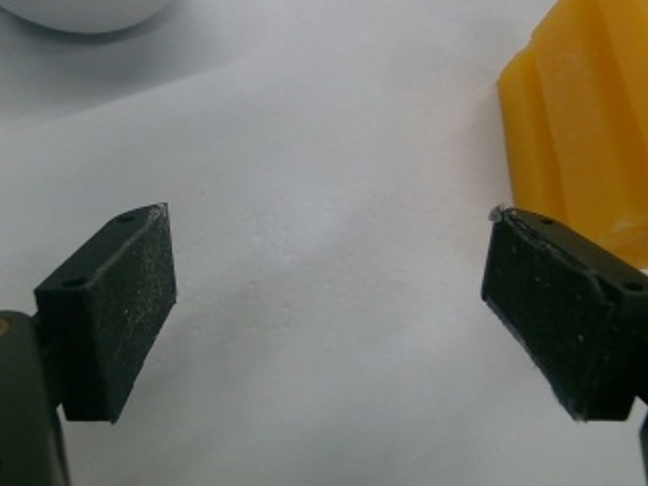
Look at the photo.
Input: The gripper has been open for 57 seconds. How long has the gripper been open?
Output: The gripper has been open for 57 seconds.
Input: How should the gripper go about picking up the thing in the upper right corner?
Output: Move over it first, then close gently.
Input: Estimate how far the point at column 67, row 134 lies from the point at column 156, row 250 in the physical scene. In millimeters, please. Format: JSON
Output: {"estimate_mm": 84}
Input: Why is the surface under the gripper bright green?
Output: It isn't green; it's whitish-grey.
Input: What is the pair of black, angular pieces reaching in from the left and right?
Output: They look like the jaws of a gripper.
